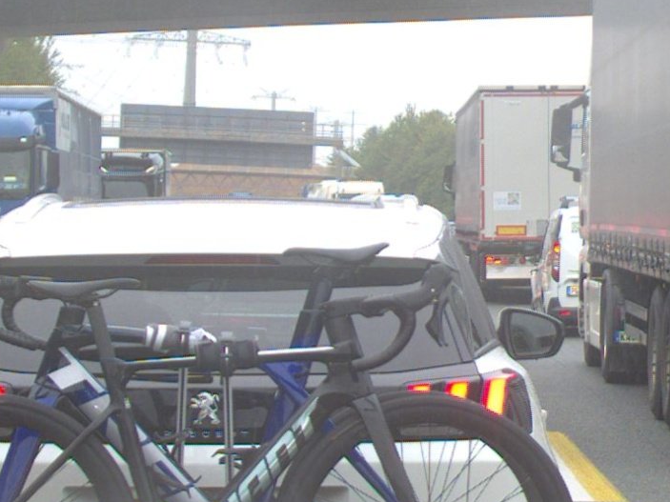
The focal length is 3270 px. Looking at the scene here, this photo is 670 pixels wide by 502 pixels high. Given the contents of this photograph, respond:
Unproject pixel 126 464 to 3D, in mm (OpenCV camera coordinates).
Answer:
(-470, 479, 7397)

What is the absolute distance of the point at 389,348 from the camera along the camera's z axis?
7249 millimetres

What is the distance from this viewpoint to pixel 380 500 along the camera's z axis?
739 centimetres

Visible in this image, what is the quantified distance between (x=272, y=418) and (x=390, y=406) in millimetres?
337

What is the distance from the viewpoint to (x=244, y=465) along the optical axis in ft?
24.4

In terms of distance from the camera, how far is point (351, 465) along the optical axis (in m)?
7.16

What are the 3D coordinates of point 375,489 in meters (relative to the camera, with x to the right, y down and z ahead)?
(0.09, 0.53, 7.26)

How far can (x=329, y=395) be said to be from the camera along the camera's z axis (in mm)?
7254

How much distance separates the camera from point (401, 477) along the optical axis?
7.24 metres

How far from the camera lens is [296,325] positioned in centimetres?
721

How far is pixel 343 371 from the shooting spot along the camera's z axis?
23.8 ft

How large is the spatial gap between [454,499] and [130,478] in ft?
2.62

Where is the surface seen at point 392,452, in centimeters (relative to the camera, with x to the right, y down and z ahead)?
(13, 44, 719)

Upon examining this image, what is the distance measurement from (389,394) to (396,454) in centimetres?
13

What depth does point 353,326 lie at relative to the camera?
23.5 ft
